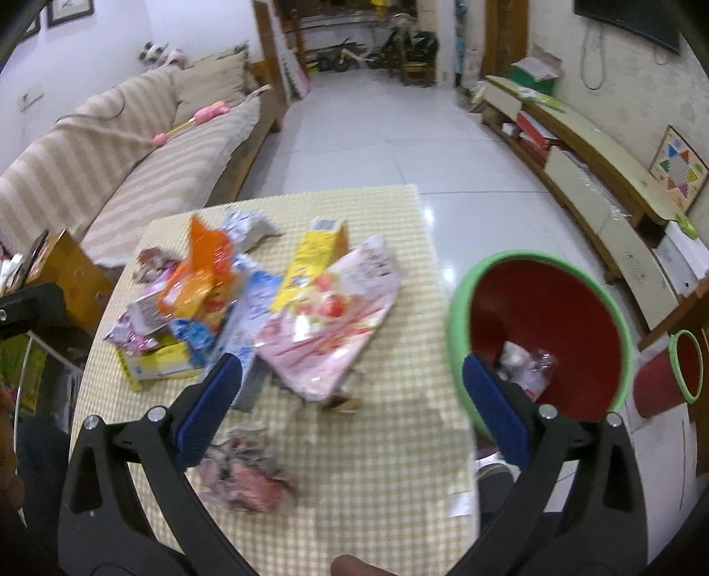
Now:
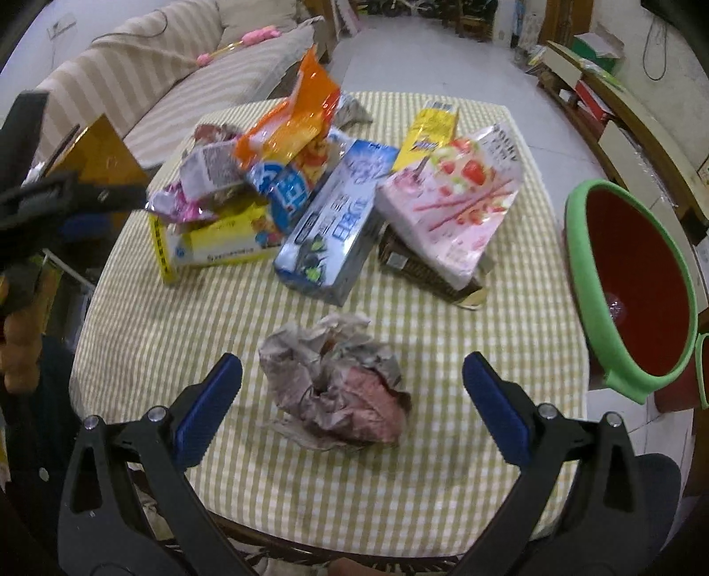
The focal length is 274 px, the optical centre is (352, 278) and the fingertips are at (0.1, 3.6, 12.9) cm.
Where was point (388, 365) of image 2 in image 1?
[267, 462]
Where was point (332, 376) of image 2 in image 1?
[232, 468]
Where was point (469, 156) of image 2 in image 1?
[329, 292]
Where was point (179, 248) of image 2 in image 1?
[137, 367]
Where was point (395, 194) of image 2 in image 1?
[259, 345]
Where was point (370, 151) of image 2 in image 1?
[262, 284]
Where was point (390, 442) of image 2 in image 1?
[268, 511]
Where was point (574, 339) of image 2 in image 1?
[456, 426]
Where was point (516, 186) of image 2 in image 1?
[389, 298]
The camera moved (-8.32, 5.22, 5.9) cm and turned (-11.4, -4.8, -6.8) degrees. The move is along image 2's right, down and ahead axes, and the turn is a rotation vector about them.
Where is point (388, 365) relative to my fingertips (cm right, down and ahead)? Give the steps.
Same point in image 1: (267, 462)
Lens distortion: too large to triangulate
Depth: about 13.7 cm
Right of the camera: about 1.9 cm
Down from the camera: about 4.6 cm
From the fingertips = (right, down, depth) - fingertips = (1.9, 4.6, 13.7) - (0.1, 3.6, 12.9) = (1.8, 1.0, 0.8) cm
Between the fingers? maybe
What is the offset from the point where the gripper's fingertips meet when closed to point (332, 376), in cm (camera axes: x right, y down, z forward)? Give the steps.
Same point in image 1: (232, 468)
Lens distortion: too large to triangulate
Depth: about 12.8 cm
Right of the camera: about -1.0 cm
Down from the camera: about 4.8 cm
From the fingertips = (right, down, depth) - fingertips = (-1.0, 4.8, 12.8) - (0.1, 3.6, 12.9) = (-1.1, 1.2, -0.1) cm
Between the fingers? maybe
